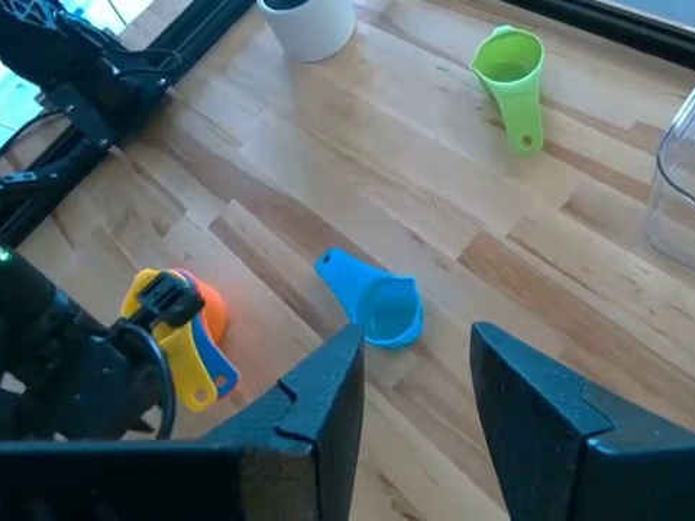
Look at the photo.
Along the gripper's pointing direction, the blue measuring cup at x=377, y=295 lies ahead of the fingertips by 28 centimeters.
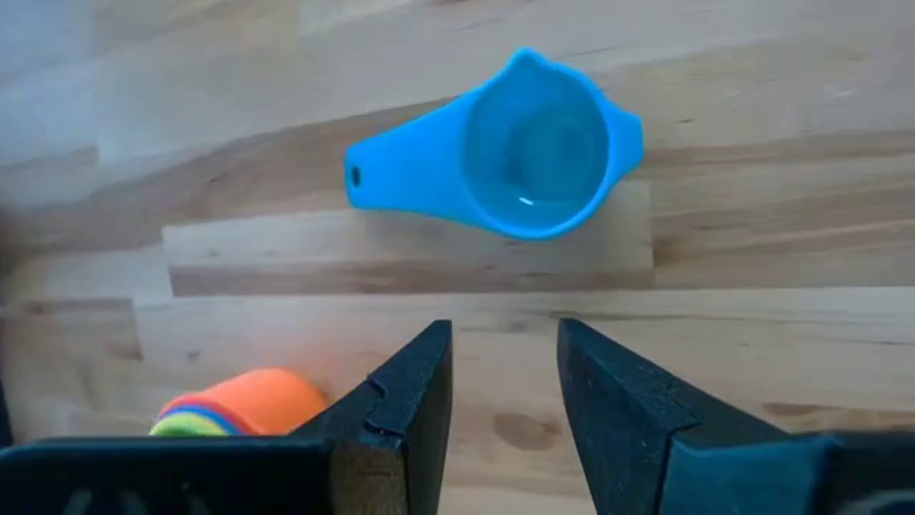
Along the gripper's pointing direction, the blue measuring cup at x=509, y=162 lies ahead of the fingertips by 8 centimeters.
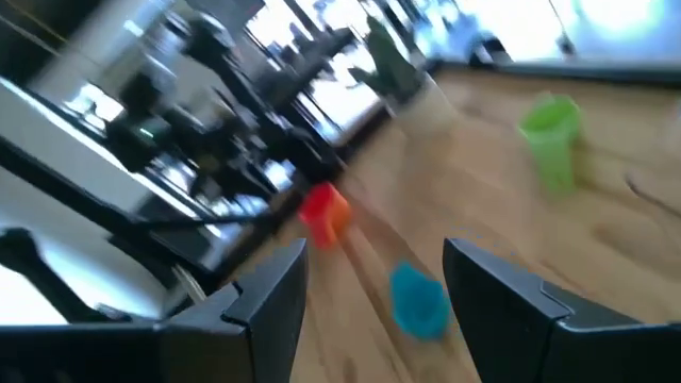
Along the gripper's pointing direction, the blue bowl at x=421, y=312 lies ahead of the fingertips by 21 centimeters.
